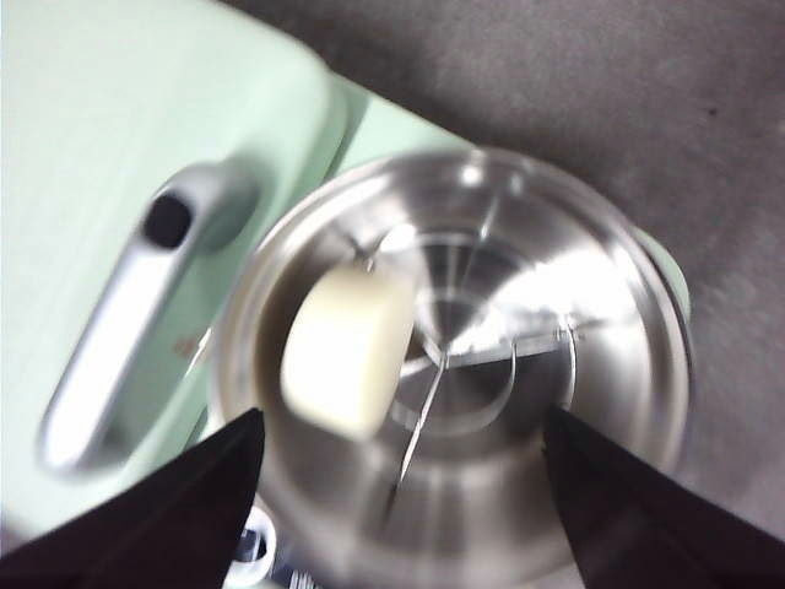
Input: Compared with the chrome handle, does the smooth block seen at column 350, row 334 have more room between it and the photo's bottom edge?
Output: no
Input: If the chrome handle were turned to face the smooth block seen at column 350, row 334, would it be facing to the left or right in the photo?
Output: right
Input: When the smooth block seen at column 350, row 334 and the chrome handle are slid together sideways, which edge of the chrome handle makes contact, left or right?
Output: right
Input: Once the picture is rotated 180 degrees, which would have the larger top-origin y pixel value, the chrome handle or the smooth block seen at column 350, row 334?
Output: the chrome handle
